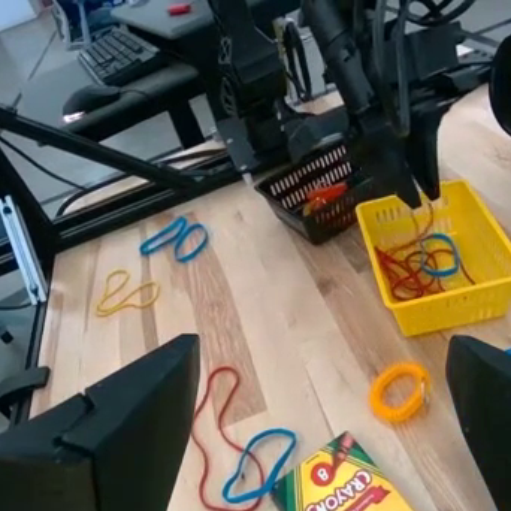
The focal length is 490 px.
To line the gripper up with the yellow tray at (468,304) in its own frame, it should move 5.7 inches right and 4.4 inches down.
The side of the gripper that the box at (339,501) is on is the right.
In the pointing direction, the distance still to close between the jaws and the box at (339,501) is 6.2 inches.
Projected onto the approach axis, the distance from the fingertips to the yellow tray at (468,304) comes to 10.5 inches.
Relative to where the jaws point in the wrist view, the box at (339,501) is 8.2 inches down.
